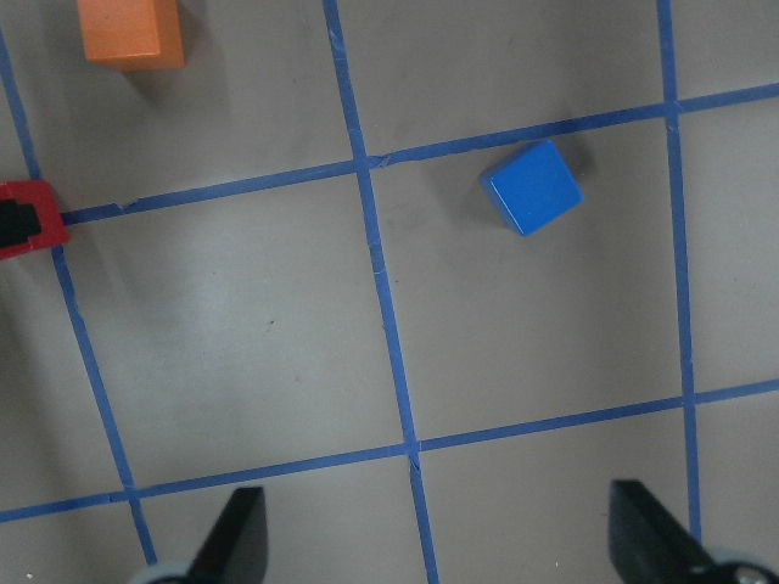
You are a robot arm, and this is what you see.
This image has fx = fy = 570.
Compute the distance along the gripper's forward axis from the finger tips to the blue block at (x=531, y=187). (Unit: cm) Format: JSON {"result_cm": 24.1}
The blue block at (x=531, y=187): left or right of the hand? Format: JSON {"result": "right"}
